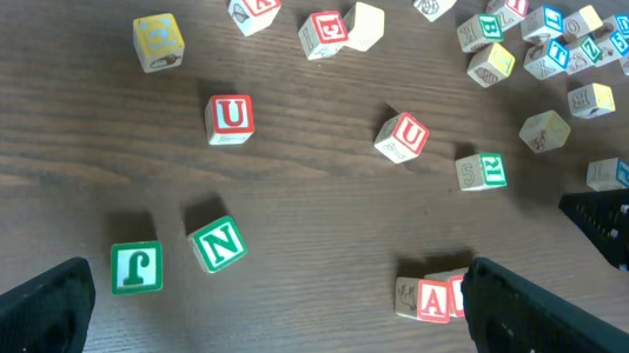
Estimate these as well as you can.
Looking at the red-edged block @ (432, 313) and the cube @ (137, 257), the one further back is the red-edged block.
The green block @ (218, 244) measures 32 millimeters across.
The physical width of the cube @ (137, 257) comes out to 30 millimeters.
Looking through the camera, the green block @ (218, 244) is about 257 millimeters away.
